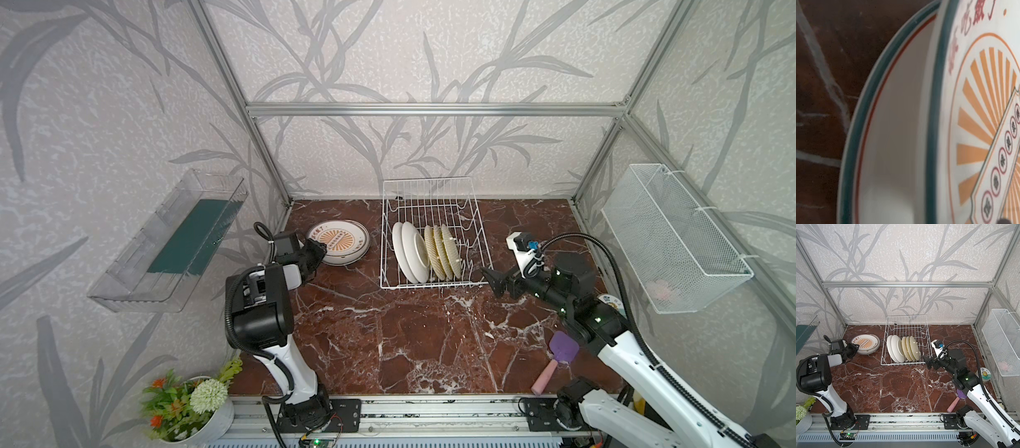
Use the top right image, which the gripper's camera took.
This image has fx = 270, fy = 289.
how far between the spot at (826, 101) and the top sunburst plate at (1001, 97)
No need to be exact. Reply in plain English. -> As the crow flies, the spot at (826, 101) to the top sunburst plate at (1001, 97) is 87 millimetres.
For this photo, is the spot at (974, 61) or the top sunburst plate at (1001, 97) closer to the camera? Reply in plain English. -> The spot at (974, 61) and the top sunburst plate at (1001, 97) differ in depth, and the closer of them is the spot at (974, 61).
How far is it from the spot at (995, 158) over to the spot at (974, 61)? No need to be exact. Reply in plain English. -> Going straight from the spot at (995, 158) to the spot at (974, 61) covers 52 millimetres.
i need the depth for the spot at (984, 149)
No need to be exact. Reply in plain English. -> Measured from the camera, the spot at (984, 149) is 135 millimetres away.
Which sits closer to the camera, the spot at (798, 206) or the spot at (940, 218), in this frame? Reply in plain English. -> Between the spot at (798, 206) and the spot at (940, 218), the one closer to the camera is the spot at (940, 218).
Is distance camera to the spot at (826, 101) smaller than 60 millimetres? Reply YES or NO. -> NO
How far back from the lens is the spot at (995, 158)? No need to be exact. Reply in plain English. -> Judging by eye, the spot at (995, 158) is 144 millimetres from the camera.
